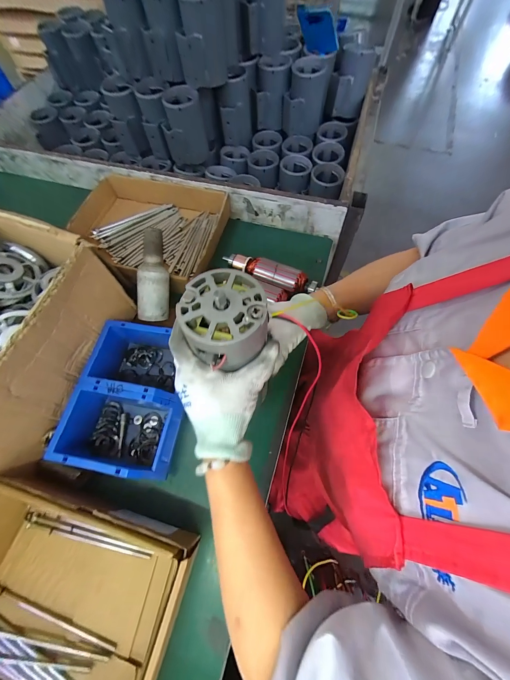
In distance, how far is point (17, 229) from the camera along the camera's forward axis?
40.8cm

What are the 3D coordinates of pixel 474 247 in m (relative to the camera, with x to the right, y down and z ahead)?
(0.188, -0.079, 0.233)

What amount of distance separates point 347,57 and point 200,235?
567mm

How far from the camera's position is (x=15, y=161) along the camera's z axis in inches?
27.11

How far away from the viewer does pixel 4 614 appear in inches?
13.20

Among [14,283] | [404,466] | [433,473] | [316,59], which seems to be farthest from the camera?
[316,59]

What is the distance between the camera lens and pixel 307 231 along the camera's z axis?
61.3 cm

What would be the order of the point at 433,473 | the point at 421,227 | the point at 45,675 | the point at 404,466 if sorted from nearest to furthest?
the point at 433,473 < the point at 404,466 < the point at 45,675 < the point at 421,227

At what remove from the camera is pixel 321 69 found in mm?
624

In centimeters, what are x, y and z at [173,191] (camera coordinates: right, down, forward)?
(-18.3, -33.5, 61.4)

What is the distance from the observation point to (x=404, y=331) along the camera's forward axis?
266 mm

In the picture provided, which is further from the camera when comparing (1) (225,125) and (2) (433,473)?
(1) (225,125)

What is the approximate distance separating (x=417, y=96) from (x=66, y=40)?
2333mm

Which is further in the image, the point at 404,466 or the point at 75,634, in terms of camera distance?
the point at 75,634

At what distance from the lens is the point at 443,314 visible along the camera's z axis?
23.5 cm

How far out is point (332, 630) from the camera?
18.5 centimetres

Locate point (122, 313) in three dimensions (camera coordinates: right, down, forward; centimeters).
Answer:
(-23.4, -4.6, 48.1)

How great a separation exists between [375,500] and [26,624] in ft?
1.48

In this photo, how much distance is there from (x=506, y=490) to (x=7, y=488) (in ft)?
1.54

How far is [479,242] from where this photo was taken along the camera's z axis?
0.23 m

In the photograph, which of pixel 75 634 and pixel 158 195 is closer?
pixel 75 634

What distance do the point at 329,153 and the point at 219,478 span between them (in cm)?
77.6

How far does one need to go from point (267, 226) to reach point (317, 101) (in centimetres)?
39.7
